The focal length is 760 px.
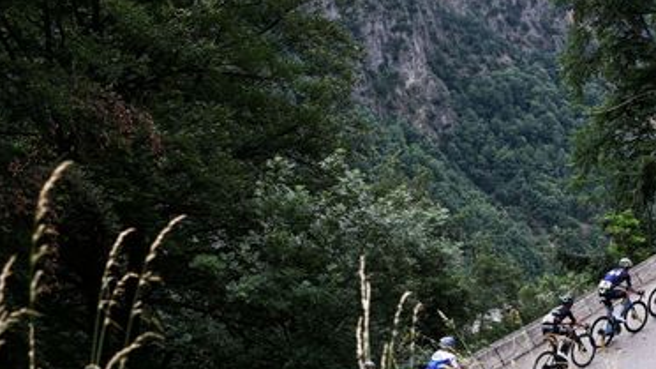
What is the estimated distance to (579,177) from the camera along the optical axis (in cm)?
3389

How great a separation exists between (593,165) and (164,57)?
70.6 feet

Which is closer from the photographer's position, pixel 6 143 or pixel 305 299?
pixel 6 143

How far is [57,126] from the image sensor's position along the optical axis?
16.4 meters

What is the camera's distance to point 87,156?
1589 cm

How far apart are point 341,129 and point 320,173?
2184 millimetres

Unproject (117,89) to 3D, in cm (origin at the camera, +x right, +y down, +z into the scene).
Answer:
(-509, -227, 1964)

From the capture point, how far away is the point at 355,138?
2383 centimetres

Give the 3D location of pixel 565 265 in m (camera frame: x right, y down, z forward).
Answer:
(10.79, 3.67, 33.43)

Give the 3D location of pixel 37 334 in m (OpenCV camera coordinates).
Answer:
(-5.02, 2.65, 13.66)

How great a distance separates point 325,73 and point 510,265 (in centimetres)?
3203

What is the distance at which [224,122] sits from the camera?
19.6 m

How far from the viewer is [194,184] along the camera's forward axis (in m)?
18.7

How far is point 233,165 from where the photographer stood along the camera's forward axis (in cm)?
1900

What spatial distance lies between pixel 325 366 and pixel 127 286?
5.49 meters

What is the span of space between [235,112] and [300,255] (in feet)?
15.7

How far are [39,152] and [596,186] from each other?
27.3 metres

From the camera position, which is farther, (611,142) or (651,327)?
(611,142)

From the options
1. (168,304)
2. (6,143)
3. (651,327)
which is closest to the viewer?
(6,143)

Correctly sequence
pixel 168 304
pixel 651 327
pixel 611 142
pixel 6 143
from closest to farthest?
pixel 6 143 < pixel 651 327 < pixel 168 304 < pixel 611 142

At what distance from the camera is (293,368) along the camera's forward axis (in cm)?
1740

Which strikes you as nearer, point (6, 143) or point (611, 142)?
point (6, 143)

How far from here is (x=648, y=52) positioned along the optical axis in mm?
33556
